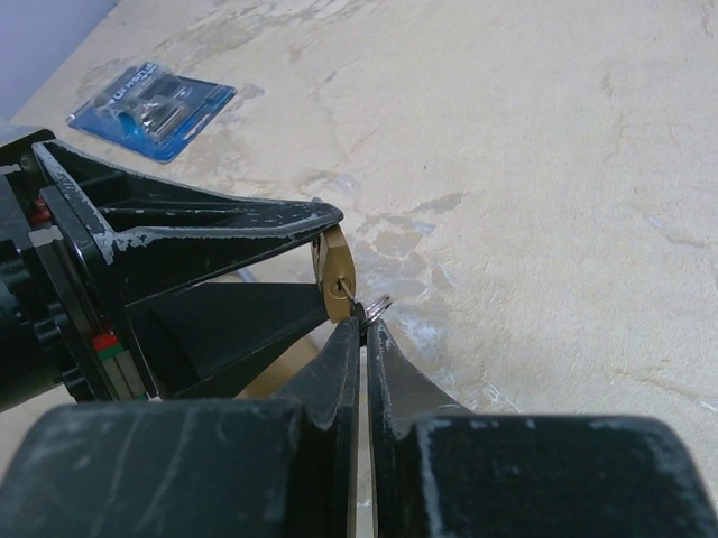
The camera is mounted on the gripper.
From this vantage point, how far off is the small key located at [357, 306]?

approx. 0.171 m

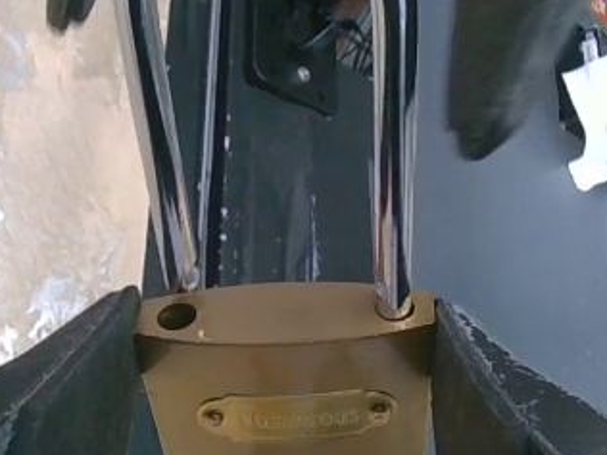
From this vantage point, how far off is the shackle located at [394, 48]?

approx. 0.111 m

